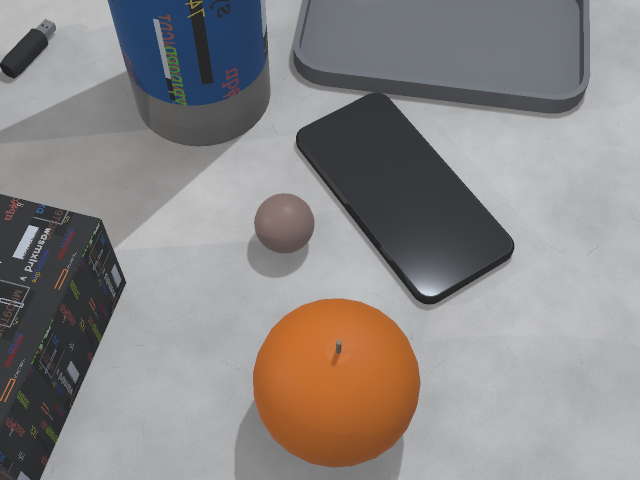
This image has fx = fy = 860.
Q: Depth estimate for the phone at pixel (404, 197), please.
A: Around 20.3 in.
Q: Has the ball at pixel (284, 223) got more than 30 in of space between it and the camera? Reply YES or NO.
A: NO
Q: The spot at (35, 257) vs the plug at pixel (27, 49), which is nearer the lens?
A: I'd say the spot at (35, 257).
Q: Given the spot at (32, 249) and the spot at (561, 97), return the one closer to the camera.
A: I'd say the spot at (32, 249).
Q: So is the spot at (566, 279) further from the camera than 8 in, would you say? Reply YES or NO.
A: YES
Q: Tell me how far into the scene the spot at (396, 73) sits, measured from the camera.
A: The spot at (396, 73) sits about 22.5 in away.
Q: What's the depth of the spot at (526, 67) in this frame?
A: The camera is 22.6 in from the spot at (526, 67).
